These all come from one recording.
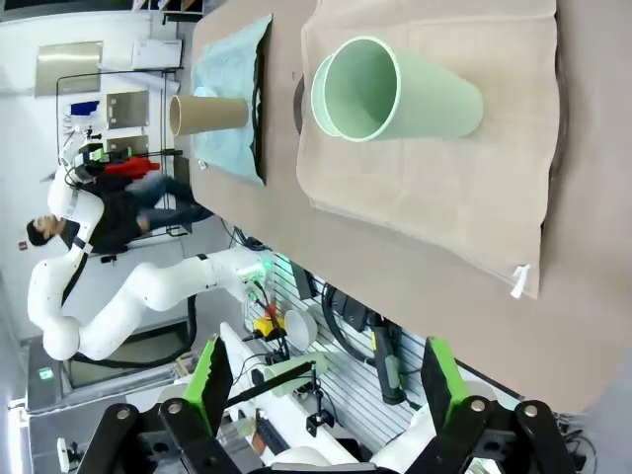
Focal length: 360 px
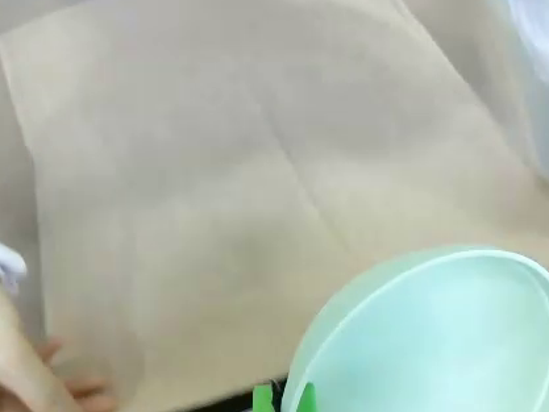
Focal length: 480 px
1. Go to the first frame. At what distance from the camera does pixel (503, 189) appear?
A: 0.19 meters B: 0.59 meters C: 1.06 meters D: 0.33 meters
D
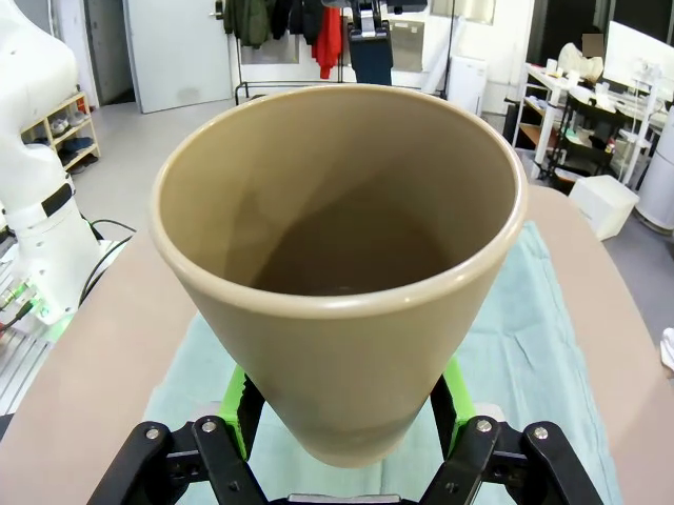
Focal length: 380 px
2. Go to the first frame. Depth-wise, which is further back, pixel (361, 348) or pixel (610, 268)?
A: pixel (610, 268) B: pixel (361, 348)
B
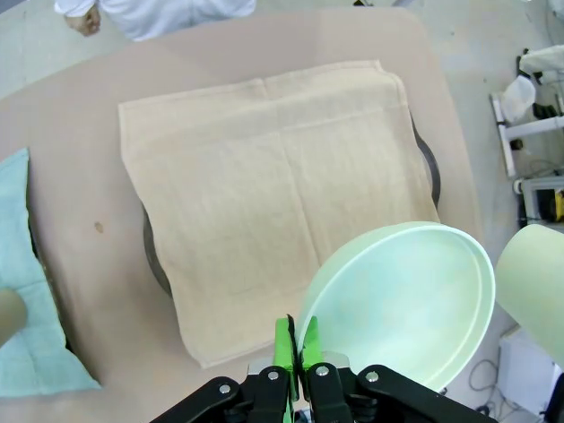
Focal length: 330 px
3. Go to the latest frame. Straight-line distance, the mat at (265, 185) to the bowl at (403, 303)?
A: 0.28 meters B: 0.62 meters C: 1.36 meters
A
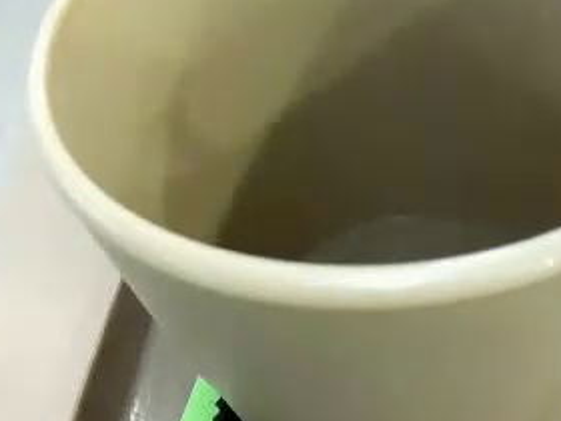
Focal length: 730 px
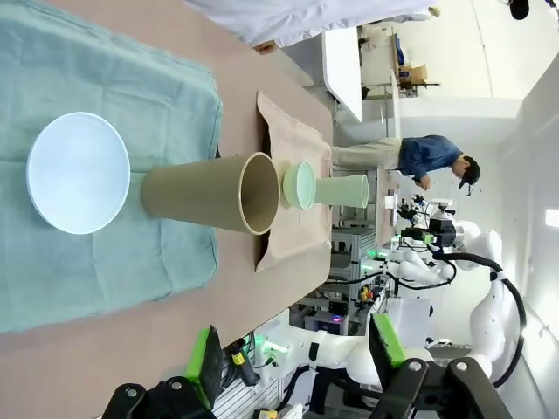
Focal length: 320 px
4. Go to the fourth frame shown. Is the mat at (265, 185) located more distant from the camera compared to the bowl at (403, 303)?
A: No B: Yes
B
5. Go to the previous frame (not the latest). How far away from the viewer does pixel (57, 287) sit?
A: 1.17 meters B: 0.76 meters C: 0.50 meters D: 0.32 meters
C
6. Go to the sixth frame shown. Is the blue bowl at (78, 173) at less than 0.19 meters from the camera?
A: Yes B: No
B
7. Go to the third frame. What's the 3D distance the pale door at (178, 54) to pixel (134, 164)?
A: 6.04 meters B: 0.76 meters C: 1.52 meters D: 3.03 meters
C
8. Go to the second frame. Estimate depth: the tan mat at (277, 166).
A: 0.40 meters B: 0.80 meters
A
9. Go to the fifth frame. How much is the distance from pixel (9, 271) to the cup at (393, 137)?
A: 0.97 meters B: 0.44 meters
B
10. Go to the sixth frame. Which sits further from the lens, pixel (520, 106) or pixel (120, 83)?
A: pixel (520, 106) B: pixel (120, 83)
A
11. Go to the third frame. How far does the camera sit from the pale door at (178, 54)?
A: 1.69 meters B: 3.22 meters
B
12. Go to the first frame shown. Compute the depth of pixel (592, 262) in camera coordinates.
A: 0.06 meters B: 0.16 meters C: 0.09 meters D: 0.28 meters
D
